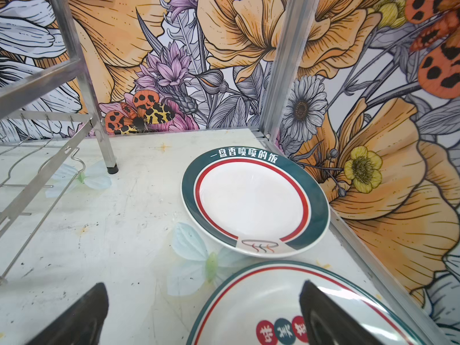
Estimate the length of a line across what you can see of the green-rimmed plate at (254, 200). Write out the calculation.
Actual size ≈ 19.5 cm
Edge pixels: (183, 176), (327, 227)
Apparent size = √((327 − 183)² + (227 − 176)²) = 153 px
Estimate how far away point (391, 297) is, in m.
0.214
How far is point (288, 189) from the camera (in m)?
0.302
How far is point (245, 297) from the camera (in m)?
0.188
